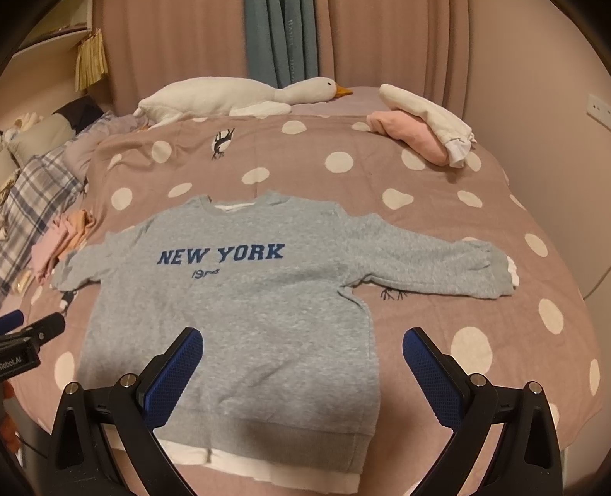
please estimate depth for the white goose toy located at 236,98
0.68 m from the camera.
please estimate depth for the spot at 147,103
0.56 m from the camera.
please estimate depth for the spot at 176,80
1.01 m from the camera.
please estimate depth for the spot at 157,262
0.35 m from the camera.
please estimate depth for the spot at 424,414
0.17 m from the camera.
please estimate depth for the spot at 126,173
0.53 m from the camera.
